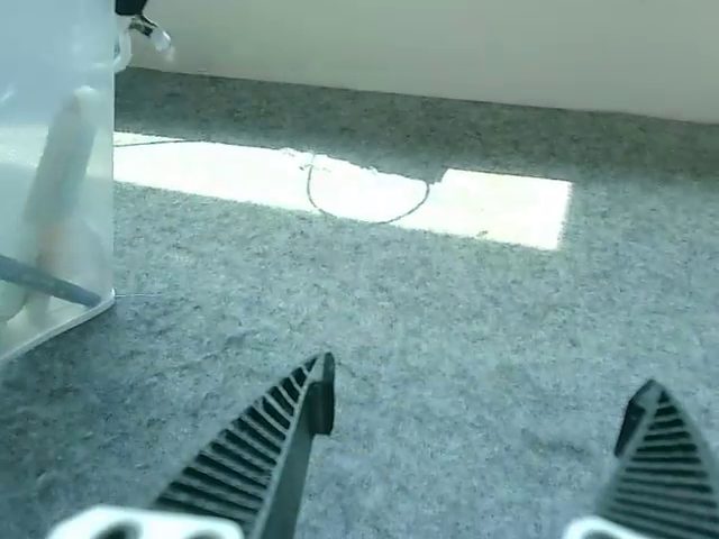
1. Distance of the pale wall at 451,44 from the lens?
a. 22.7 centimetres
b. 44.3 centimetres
b
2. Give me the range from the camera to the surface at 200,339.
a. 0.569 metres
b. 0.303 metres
b
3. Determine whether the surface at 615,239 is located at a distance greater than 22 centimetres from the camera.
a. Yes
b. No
a
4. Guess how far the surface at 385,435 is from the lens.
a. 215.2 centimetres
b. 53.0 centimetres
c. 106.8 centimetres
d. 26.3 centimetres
d
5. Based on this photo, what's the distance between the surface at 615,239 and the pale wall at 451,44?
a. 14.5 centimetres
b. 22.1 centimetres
b
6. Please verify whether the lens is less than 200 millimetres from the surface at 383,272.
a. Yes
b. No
b
